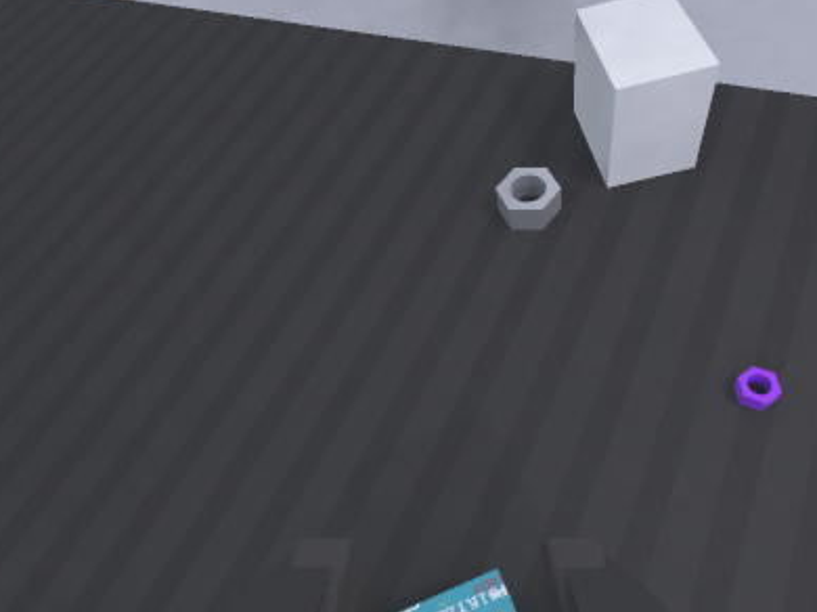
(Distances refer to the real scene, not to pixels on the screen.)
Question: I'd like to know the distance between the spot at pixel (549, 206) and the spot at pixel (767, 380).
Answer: 14.3 cm

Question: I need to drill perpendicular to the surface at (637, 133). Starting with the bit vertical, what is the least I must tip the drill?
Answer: 90°

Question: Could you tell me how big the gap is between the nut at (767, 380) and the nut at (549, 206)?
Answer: 13.2 cm

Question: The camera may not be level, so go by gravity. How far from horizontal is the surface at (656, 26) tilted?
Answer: 0°

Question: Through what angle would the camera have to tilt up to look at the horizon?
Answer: 54°

